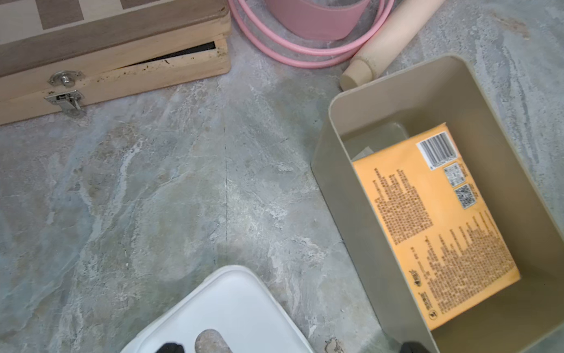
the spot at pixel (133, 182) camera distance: 25.0 cm
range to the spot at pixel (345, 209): 21.7 cm
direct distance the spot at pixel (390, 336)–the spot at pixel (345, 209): 11.6 cm
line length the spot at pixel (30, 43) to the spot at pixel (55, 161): 8.7 cm
